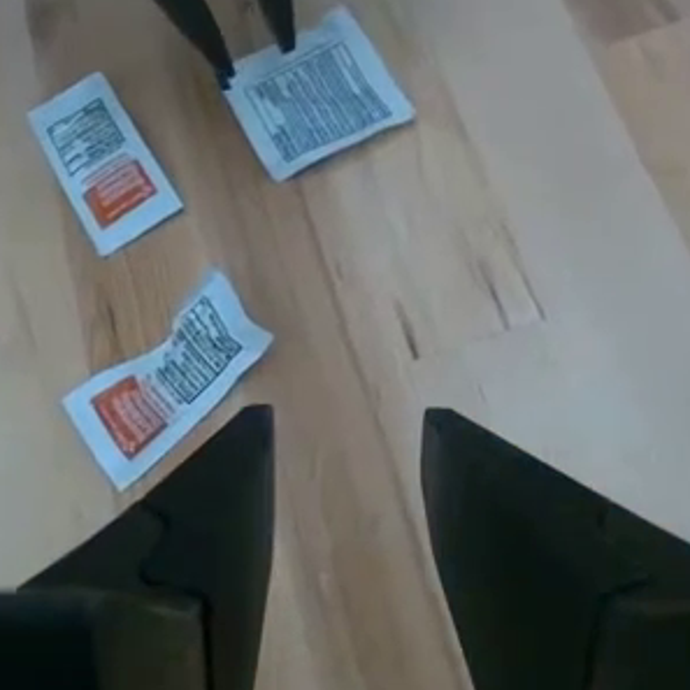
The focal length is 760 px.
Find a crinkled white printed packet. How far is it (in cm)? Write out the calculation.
Pixel: (314, 96)
Opposite edges: (246, 131), (382, 60)
Apparent span = sqrt((382 - 246)^2 + (131 - 60)^2) = 153 px
Real span ≈ 5.0 cm
Distance = focal length * real span / apparent span = 760 * 5.0 / 153 = 24.8 cm
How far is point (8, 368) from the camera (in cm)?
23.2
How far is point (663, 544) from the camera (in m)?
0.066
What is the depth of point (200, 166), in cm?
24.3
